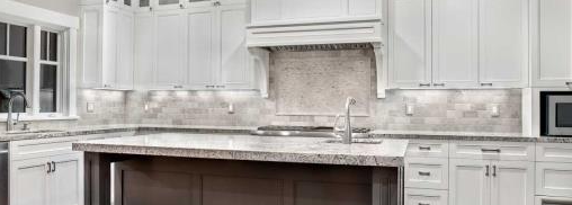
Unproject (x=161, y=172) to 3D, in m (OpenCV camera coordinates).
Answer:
(-0.78, 0.44, 3.27)

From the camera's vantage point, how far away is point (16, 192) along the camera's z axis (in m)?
4.08

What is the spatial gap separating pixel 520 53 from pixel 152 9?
12.8ft

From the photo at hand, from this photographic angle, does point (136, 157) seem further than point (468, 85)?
No

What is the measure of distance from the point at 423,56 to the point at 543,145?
1.29m

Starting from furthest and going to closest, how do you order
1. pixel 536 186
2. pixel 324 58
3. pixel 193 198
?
1. pixel 324 58
2. pixel 536 186
3. pixel 193 198

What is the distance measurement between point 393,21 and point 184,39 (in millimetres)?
2328

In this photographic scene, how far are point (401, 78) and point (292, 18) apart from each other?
122 centimetres

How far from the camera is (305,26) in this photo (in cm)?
535

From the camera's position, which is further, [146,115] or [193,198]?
[146,115]

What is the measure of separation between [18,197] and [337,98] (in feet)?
10.8

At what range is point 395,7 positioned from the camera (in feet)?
17.5

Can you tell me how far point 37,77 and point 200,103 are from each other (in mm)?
1942

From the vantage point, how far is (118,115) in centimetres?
638

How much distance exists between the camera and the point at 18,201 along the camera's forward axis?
4.11 meters

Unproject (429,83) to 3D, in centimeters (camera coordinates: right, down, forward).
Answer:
(136, -17, 528)

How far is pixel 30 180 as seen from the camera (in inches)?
167

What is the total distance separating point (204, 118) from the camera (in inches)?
250

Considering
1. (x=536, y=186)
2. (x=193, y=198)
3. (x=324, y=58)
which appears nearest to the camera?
(x=193, y=198)

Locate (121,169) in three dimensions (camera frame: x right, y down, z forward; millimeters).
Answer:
(-1068, 432, 3345)

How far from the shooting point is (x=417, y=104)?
18.3 ft

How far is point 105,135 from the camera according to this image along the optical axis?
525 centimetres
